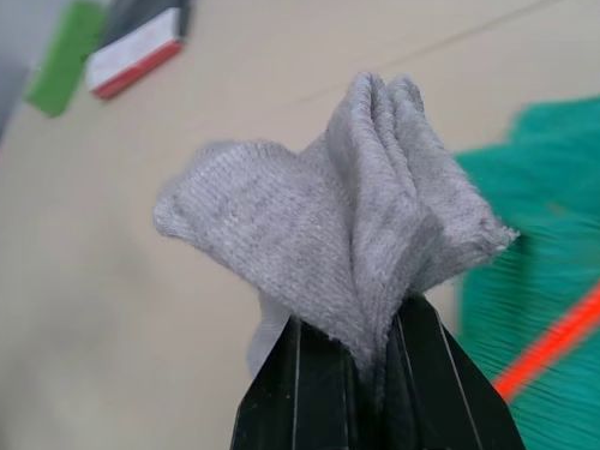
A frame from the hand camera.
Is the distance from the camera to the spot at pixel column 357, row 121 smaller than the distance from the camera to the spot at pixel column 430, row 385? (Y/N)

N

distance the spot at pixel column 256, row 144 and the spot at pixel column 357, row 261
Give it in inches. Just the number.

1.1

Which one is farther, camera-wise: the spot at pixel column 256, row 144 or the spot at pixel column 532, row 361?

spot at pixel column 532, row 361

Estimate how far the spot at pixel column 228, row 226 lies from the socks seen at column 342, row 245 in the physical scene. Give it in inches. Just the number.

0.7

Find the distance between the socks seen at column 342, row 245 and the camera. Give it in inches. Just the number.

2.8

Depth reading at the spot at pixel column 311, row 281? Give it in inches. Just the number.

2.6

